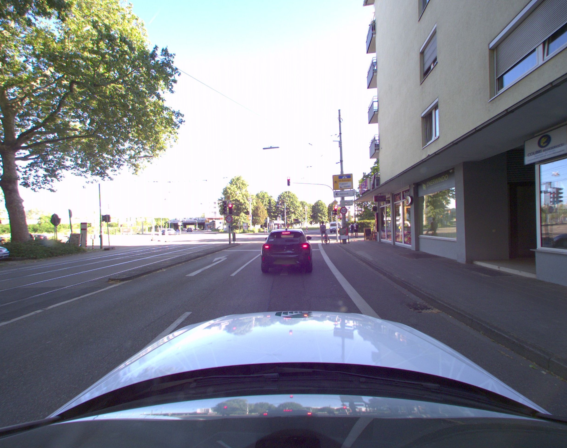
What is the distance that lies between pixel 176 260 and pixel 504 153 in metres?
12.4

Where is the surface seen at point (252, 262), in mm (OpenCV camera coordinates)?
(-1287, 1609, 9502)

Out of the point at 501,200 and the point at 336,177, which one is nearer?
the point at 501,200

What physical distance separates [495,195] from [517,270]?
2632mm

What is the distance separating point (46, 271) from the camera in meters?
8.75

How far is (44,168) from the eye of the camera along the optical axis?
60.7ft

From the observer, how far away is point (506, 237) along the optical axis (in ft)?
21.9

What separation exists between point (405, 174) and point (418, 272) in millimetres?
4165

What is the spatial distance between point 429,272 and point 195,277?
6.75 metres

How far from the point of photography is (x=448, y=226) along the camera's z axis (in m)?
8.93

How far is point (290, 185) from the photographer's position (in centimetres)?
2095

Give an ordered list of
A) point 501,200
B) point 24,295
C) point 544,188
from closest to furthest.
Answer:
point 544,188, point 24,295, point 501,200

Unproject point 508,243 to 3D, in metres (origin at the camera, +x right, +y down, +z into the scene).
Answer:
(7.22, 0.63, 6.93)

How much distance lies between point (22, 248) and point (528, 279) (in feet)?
75.0

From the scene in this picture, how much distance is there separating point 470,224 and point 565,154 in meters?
3.04

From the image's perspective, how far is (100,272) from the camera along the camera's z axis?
26.7 feet

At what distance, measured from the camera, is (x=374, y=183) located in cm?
1611

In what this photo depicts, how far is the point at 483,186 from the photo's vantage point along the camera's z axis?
678cm

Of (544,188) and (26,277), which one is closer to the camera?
(544,188)

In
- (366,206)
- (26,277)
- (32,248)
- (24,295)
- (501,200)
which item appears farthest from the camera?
(366,206)

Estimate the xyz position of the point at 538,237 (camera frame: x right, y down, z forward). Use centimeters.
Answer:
(559, 30, 471)

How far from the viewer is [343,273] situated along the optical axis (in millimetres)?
6974

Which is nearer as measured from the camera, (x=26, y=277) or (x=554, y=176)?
(x=554, y=176)
